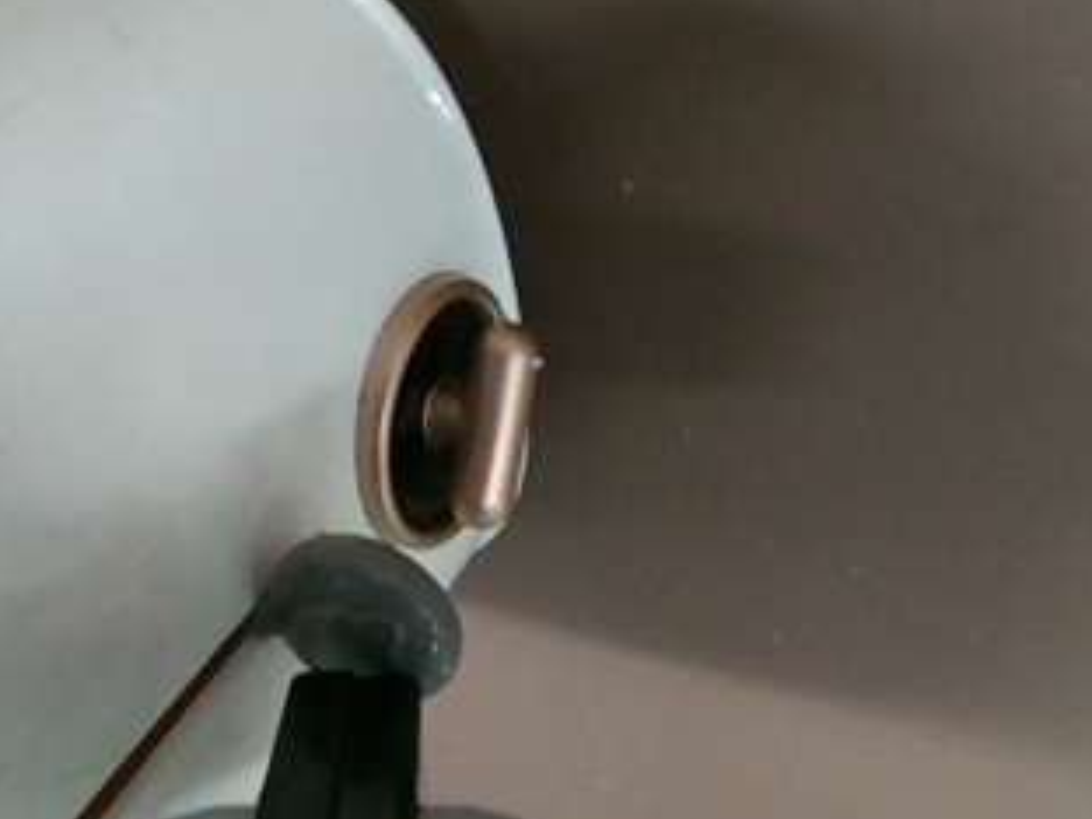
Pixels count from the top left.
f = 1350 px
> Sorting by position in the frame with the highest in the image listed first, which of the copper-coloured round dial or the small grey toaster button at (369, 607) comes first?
the copper-coloured round dial
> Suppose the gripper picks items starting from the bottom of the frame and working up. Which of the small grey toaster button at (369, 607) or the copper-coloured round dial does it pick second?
the copper-coloured round dial
